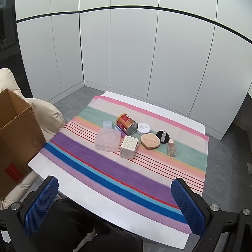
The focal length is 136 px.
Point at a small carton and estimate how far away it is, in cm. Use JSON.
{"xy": [129, 147], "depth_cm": 39.4}
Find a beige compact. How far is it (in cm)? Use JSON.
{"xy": [150, 141], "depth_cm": 45.6}
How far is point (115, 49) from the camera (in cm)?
116.1
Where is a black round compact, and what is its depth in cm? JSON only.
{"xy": [163, 136], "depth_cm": 47.4}
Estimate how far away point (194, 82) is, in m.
0.948
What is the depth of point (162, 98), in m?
1.252
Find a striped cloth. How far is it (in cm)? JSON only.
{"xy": [113, 176], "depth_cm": 38.5}
